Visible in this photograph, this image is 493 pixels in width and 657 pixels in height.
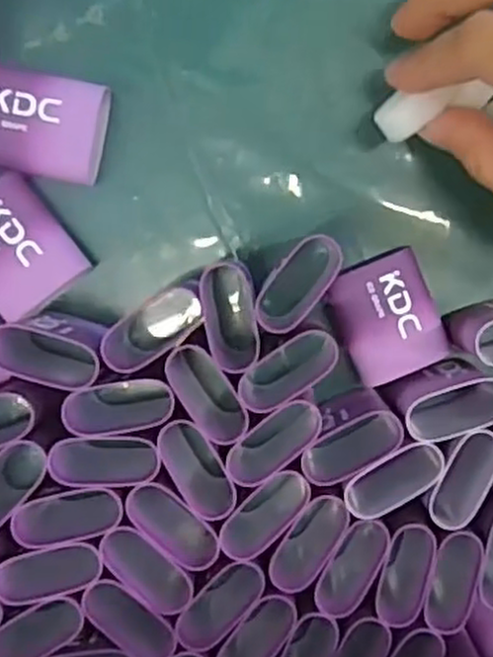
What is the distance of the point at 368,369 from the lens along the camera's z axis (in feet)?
0.864

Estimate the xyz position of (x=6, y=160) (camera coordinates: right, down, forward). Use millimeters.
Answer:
(-80, -57, 258)

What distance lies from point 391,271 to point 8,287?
131mm

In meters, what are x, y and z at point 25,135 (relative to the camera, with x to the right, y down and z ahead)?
(-0.074, -0.065, 0.256)

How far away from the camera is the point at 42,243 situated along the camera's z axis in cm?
26.1

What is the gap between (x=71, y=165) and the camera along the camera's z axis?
10.13 inches

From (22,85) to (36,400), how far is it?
10.5 cm

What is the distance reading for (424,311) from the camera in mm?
261

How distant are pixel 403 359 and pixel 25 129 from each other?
151 mm

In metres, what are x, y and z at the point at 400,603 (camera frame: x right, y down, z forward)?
(0.053, 0.093, 0.257)

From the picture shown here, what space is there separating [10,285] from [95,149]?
54mm

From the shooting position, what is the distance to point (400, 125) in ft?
0.795

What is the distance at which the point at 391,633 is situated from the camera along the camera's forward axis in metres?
0.248

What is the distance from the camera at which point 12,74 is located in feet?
0.835

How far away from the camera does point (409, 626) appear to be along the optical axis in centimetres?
24.7

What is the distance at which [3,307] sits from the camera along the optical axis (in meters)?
0.265

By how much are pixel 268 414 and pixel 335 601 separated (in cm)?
7.0

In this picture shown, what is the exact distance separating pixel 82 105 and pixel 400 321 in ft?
0.430
